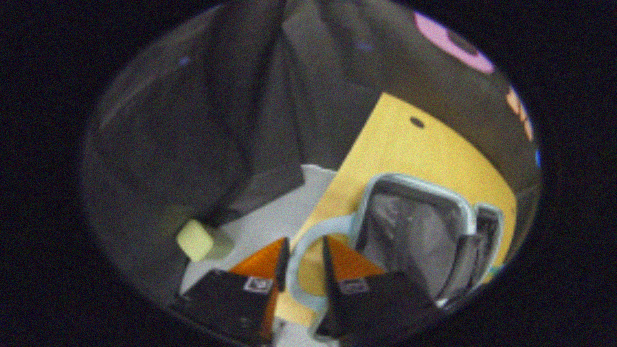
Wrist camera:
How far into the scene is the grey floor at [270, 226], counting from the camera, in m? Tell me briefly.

It's roughly 0.926m from the lens.

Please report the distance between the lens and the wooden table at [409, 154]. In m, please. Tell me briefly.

I'd say 0.286m.

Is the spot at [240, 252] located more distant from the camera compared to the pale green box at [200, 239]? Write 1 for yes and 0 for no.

1

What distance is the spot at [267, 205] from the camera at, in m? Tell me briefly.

0.989m or so.

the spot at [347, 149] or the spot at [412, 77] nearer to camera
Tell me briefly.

The spot at [412, 77] is the nearer one.

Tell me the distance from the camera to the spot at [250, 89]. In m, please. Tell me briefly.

The spot at [250, 89] sits about 0.418m away.

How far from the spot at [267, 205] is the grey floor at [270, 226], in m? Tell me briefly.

Around 0.163m, point to point.

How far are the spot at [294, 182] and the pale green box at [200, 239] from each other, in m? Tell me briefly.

Around 0.695m, point to point.

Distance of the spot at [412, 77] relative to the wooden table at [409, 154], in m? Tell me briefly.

I'd say 0.364m.

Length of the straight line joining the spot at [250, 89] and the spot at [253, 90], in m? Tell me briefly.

I get 0.016m.

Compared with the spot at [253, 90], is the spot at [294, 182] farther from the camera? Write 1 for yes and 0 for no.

1

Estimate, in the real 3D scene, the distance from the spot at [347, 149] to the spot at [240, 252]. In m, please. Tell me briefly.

That's roughly 1.008m.

